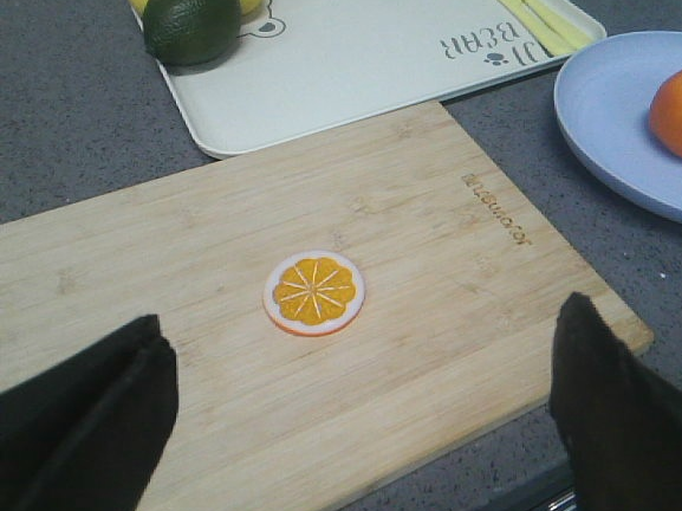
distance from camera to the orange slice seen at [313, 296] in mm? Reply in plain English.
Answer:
Close to 326 millimeters.
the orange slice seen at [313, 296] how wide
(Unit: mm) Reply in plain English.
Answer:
That'd be about 56 millimeters.
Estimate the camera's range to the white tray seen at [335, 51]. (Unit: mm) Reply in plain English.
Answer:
Approximately 518 millimeters.
